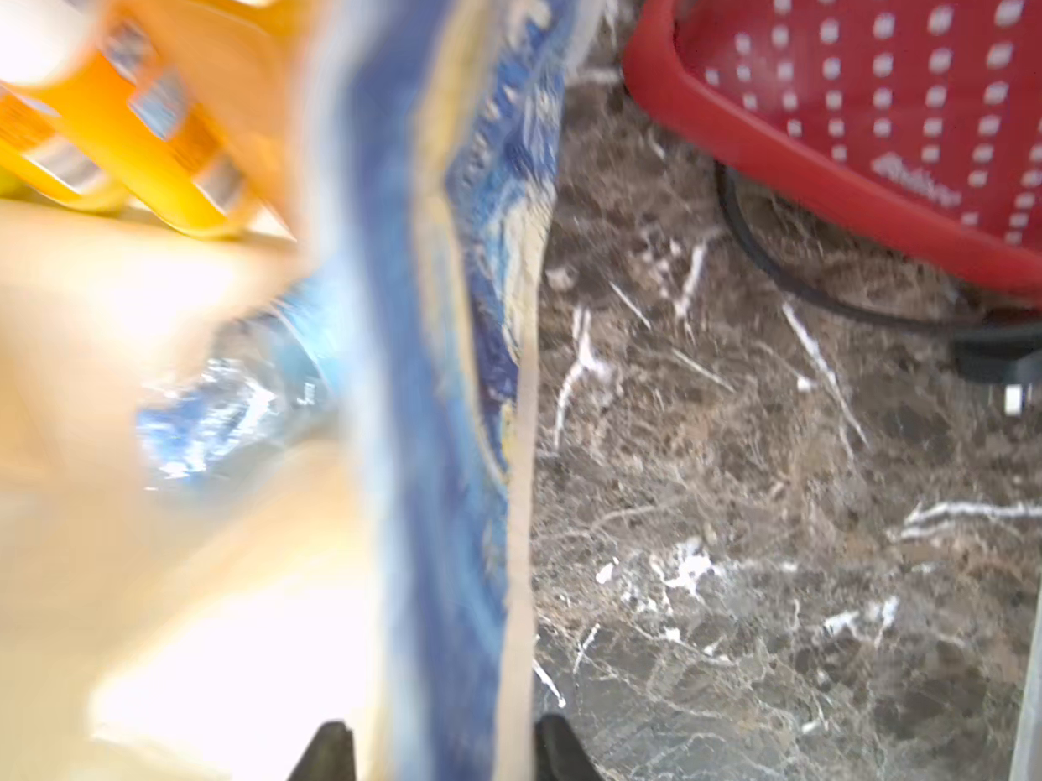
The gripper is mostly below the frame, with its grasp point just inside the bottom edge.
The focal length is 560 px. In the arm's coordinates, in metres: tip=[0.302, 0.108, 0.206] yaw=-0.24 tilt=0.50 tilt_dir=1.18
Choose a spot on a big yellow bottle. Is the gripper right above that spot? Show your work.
Big yellow bottle: pixel (22, 0)
Going straight down, the gripper lands at: (414, 546)
Gap right in the image ≈ -0.088 m
Gap up in the image ≈ 0.135 m
Image right, in the arm's axes = (cos(yaw), sin(yaw)) = (cos(-0.24), sin(-0.24)) = (0.971, -0.238)
Image up, in the arm's axes = (-sin(yaw), cos(yaw)) = (0.238, 0.971)
Move = gap right * image right + gap up * image up = -0.088 * (0.971, -0.238) + 0.135 * (0.238, 0.971) = (-0.053, 0.152) m
Goal = tip + move = (0.302, 0.108) + (-0.053, 0.152) = (0.249, 0.260) m
Distance to move = sqrt((-0.053)^2 + 0.152^2) = 0.161 m
Lined up (within 0.02 m)? 0.161 >= 0.02, so no
